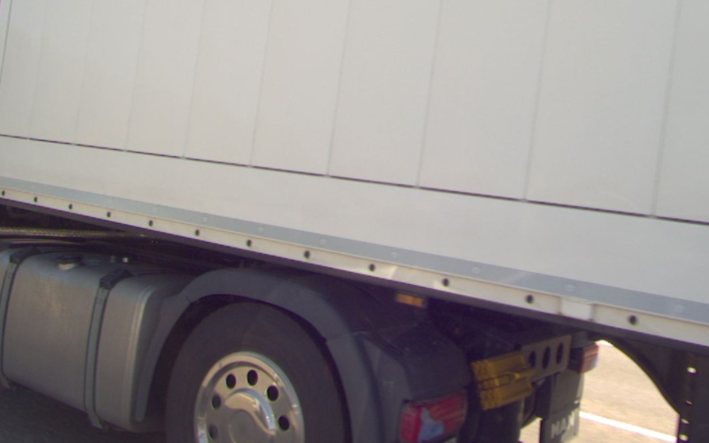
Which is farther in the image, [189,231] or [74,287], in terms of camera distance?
[74,287]

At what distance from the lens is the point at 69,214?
4029 mm

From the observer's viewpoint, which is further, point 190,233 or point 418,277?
point 190,233

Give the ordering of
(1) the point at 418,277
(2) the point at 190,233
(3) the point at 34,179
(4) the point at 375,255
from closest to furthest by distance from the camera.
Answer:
(1) the point at 418,277
(4) the point at 375,255
(2) the point at 190,233
(3) the point at 34,179

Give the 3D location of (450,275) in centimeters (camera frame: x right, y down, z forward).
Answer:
(31, 17, 224)

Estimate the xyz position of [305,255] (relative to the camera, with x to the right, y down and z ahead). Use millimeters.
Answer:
(-179, 124, 2674)

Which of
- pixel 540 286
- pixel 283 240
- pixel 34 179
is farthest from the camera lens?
pixel 34 179

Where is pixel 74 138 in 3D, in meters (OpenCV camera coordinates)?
(-1.47, -0.42, 3.85)

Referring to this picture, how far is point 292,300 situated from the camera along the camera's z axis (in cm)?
299

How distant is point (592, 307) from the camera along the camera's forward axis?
198 cm

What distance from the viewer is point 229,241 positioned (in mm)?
2905

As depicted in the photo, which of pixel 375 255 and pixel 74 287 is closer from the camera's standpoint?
pixel 375 255

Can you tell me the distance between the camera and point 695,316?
1.78 metres

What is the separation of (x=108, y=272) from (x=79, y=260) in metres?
0.32

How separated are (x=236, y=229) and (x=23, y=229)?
1.57 metres

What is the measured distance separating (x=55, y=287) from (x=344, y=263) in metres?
2.10

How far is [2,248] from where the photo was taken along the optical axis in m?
4.03

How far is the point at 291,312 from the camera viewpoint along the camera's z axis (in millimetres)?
3104

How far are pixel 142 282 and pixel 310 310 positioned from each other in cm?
92

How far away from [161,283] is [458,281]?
1.82 m

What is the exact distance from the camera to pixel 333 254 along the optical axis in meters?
2.59

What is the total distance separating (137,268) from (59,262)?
0.43m

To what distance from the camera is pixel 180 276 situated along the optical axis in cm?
395
